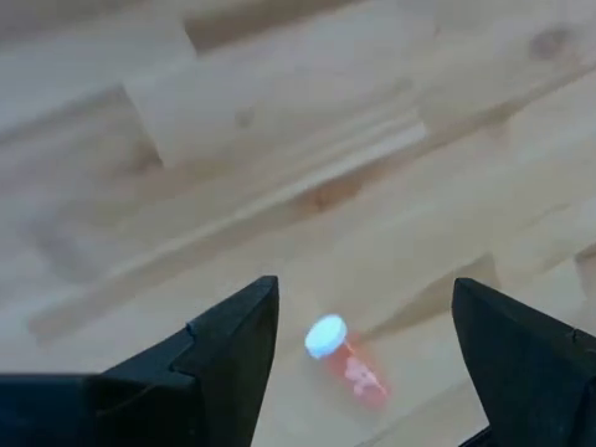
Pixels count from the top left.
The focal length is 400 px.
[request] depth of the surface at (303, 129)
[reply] Approximately 235 millimetres
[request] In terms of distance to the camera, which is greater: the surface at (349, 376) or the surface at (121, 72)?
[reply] The surface at (349, 376)
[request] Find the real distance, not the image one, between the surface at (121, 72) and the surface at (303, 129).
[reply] Approximately 98 millimetres
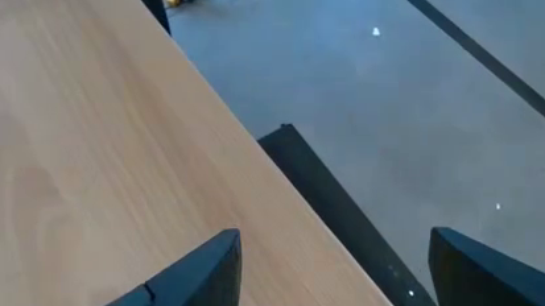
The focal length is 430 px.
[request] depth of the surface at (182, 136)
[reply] Approximately 285 millimetres
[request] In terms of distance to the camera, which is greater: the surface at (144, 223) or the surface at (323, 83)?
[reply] The surface at (323, 83)
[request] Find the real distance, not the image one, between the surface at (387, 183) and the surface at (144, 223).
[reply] Approximately 1217 millimetres
